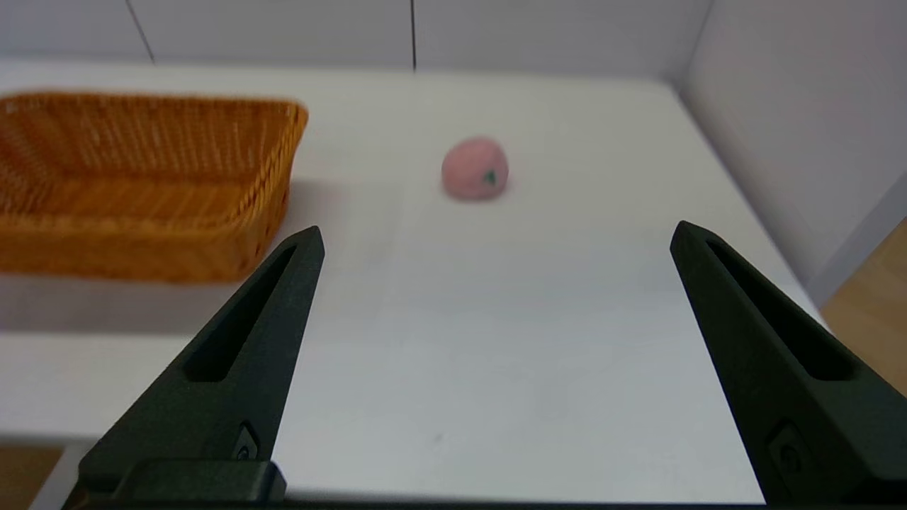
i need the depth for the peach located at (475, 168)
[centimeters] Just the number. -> 40.2
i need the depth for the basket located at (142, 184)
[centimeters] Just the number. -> 43.6
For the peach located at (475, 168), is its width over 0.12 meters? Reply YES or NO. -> NO
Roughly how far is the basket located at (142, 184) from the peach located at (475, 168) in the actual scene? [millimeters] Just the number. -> 320
